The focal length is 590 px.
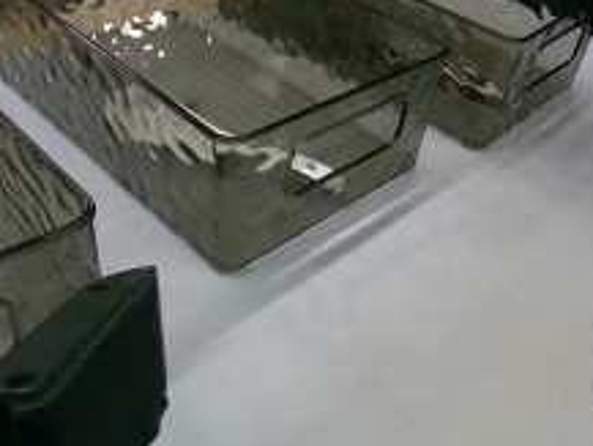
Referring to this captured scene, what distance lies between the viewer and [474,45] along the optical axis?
0.347 metres

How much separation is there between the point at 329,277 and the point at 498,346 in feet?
0.278

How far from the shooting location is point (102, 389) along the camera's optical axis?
2.97 inches

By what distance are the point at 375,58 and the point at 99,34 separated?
0.219m

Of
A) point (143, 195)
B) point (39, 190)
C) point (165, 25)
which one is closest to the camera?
point (39, 190)

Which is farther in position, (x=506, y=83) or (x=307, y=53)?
(x=307, y=53)

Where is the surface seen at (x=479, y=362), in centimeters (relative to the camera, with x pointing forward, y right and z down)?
(25.3, 8.1, 6.1)

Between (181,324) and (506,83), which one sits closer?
(181,324)

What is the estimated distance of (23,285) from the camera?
0.188 m

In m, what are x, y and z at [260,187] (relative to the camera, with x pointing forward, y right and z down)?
(0.258, -0.015, -0.015)

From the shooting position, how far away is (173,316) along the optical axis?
0.855 feet

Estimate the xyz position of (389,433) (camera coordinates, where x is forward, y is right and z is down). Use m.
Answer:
(0.224, 0.036, 0.082)

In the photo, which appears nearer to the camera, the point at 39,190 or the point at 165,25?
the point at 39,190

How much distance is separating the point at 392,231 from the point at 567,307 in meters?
0.096

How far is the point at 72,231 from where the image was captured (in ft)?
0.619

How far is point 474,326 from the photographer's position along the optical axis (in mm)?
268

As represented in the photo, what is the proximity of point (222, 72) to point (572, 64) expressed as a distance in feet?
0.834

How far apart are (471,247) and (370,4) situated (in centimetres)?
17.3

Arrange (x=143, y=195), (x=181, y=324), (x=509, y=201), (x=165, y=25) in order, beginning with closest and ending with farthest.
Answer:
1. (x=181, y=324)
2. (x=143, y=195)
3. (x=509, y=201)
4. (x=165, y=25)

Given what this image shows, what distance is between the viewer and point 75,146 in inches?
13.58

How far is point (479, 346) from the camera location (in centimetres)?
25.9

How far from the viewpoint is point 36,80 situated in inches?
13.77

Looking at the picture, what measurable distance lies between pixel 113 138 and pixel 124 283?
226mm
